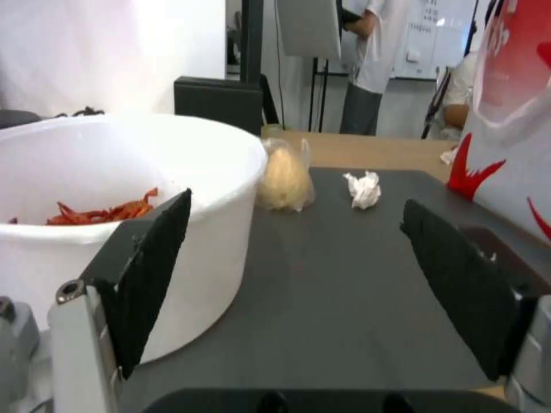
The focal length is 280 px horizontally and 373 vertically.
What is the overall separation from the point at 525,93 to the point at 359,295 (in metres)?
0.29

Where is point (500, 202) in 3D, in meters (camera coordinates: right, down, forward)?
(0.336, -0.005, 0.410)

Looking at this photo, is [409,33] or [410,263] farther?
[409,33]

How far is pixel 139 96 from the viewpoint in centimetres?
71.1

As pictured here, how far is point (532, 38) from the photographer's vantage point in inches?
12.84

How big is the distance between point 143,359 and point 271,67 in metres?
2.86

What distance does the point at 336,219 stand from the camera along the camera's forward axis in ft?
1.23

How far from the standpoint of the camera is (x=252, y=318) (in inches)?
8.96

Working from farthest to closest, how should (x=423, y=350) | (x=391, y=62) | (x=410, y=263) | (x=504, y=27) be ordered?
(x=391, y=62) > (x=504, y=27) > (x=410, y=263) > (x=423, y=350)

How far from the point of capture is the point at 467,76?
1842mm

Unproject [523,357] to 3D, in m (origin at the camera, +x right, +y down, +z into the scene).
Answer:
(0.064, 0.029, 0.071)

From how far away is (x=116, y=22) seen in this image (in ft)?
2.17

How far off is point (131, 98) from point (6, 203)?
1.853 feet

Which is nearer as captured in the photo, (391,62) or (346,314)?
(346,314)

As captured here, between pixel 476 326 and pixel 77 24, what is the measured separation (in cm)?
85.7

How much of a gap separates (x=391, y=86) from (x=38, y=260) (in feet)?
11.34

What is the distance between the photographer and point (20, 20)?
0.64 meters

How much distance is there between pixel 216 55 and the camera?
2.322 ft

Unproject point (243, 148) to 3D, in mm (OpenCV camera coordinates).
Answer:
(-31, -43, 273)

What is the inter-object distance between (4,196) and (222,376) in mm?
197

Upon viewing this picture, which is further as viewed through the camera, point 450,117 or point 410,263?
point 450,117

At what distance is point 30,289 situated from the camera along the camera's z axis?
141 millimetres

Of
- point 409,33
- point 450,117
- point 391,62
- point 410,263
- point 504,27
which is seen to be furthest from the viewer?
point 409,33
